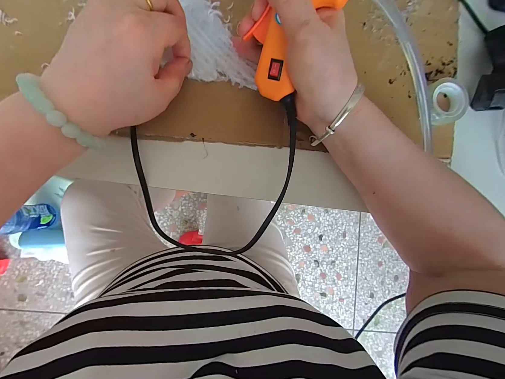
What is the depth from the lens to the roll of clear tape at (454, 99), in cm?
24.8
